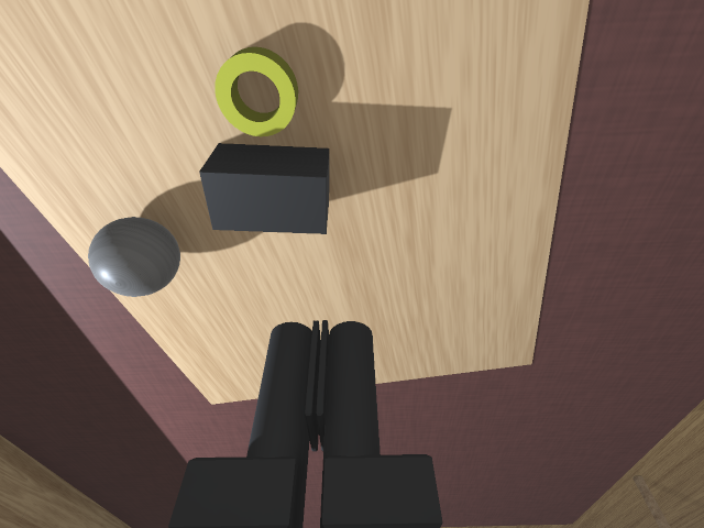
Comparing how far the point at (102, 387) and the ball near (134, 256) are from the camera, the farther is the point at (102, 387).
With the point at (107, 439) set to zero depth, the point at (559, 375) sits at -110mm.
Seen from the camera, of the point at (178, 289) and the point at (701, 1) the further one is the point at (178, 289).
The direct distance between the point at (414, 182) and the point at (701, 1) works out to 205mm.
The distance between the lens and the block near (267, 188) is 255mm.
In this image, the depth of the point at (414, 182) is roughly 306mm.
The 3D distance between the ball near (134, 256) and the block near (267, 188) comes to 121mm.
